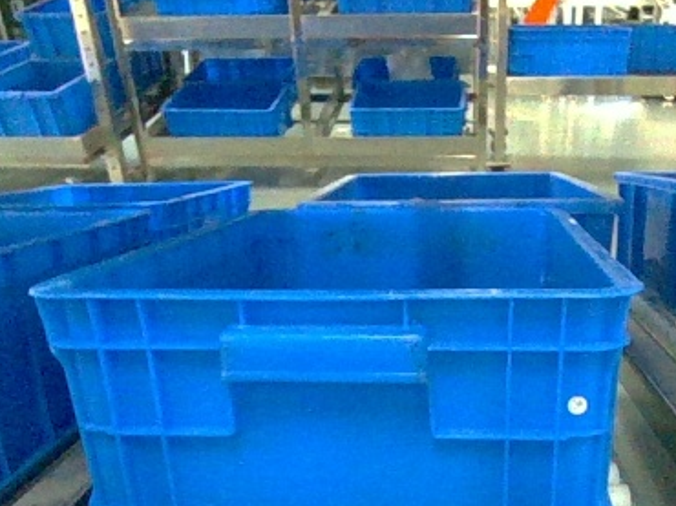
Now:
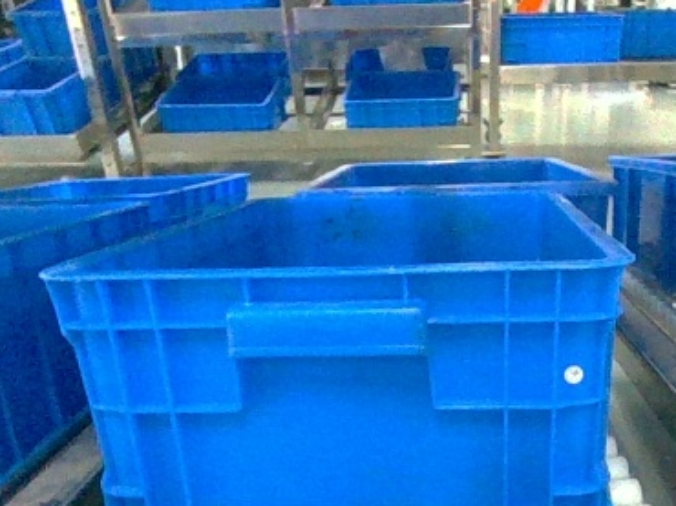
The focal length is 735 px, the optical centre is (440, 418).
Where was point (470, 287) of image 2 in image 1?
[472, 314]
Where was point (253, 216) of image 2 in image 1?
[251, 229]
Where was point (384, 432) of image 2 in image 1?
[381, 459]
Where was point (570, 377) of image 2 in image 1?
[574, 407]
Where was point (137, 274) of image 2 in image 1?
[129, 294]
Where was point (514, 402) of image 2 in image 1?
[515, 433]
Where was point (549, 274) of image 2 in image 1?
[554, 303]
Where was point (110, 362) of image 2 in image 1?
[100, 382]
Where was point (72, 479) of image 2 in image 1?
[59, 498]
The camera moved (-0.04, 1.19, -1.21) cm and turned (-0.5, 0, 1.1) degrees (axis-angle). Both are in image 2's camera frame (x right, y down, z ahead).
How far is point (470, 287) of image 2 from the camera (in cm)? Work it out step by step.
In image 1: (472, 314)
Lens distortion: small
Corrected for the turn = (472, 314) rotated by (0.5, 0, -1.1) degrees = (470, 307)
Shift in y = 307 - 287 = 20 px
Pixels from centre = 307 - 418 = -111 px
Depth = (focal length × move down - pixels from centre × move ahead) / shift = (735 × 1.19 - (-111) × (-1.21)) / 20 = (874.65 - 134.31) / 20 = 740.34 / 20 = 37.0 cm
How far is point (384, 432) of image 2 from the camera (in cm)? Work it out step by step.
In image 1: (381, 459)
Lens distortion: small
Corrected for the turn = (381, 459) rotated by (0.5, 0, -1.1) degrees = (382, 454)
Shift in y = 454 - 432 = 22 px
Pixels from centre = 454 - 418 = 36 px
Depth = (focal length × move down - pixels from centre × move ahead) / shift = (735 × 1.19 - 36 × (-1.21)) / 22 = (874.65 - (-43.56)) / 22 = 918.21 / 22 = 41.7 cm
